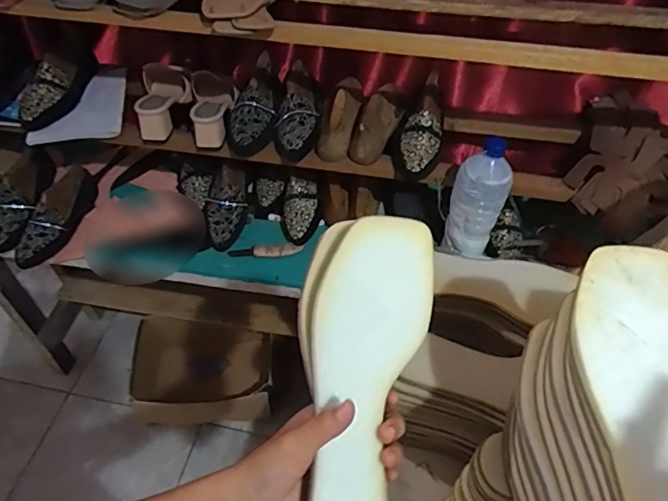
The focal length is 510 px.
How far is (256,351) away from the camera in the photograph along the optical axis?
1.432 metres

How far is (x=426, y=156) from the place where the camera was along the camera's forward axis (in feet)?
2.839

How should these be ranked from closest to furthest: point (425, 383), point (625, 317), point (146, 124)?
point (625, 317) → point (425, 383) → point (146, 124)

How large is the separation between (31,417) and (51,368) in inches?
5.33

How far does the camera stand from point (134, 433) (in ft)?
4.512

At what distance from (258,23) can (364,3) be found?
0.781 ft

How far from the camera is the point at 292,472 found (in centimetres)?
33.1

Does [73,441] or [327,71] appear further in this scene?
[73,441]

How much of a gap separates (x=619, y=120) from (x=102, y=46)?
3.428 ft

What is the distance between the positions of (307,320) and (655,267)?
24.4cm

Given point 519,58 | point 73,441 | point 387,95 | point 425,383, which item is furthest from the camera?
point 73,441

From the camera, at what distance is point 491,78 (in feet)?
3.293

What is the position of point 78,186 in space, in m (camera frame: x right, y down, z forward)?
(-0.537, -0.135, 1.083)

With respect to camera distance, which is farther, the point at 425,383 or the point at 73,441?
the point at 73,441

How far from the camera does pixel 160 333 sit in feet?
4.655

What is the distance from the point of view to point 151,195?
1.124m

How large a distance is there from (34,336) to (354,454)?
1238 millimetres

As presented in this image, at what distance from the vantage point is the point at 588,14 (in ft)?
2.649

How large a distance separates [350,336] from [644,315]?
0.633ft

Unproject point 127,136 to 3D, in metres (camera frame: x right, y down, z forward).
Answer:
(-0.372, -0.206, 0.927)

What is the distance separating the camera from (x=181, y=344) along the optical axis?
1441 millimetres

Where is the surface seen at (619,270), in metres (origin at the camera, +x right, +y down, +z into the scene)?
(0.195, 0.014, 0.352)

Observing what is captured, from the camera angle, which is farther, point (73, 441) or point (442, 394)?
point (73, 441)
